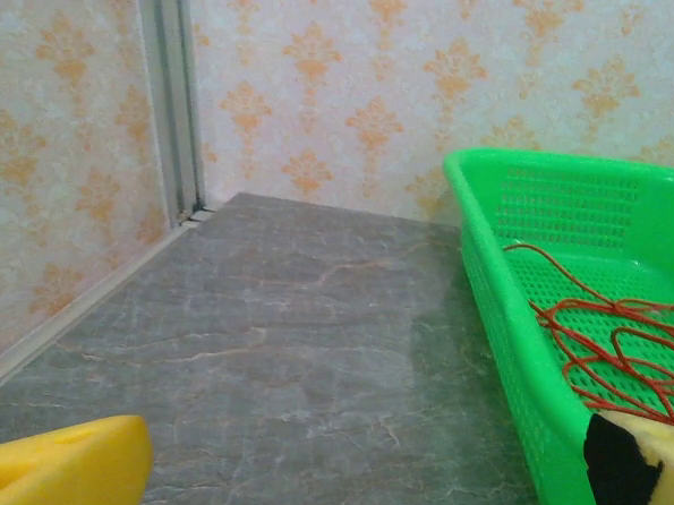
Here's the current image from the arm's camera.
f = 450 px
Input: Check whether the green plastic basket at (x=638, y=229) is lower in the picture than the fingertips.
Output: no
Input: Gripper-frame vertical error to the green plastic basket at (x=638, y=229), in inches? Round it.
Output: down: 3
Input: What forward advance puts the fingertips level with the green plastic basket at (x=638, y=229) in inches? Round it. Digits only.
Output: 13
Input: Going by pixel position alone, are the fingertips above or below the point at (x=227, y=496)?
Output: above
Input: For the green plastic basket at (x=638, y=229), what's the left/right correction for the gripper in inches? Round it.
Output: right: 11
